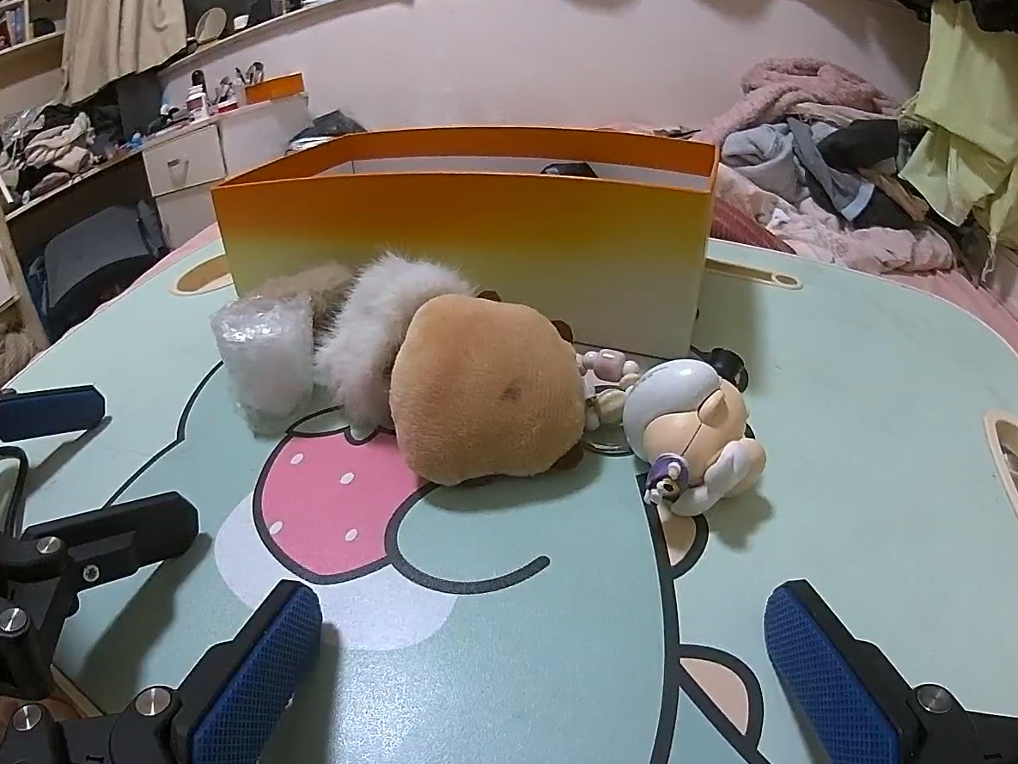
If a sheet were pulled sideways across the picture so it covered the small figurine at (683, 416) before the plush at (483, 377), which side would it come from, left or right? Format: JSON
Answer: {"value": "right"}
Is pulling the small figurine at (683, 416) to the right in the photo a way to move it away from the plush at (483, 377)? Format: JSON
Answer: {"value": "yes"}
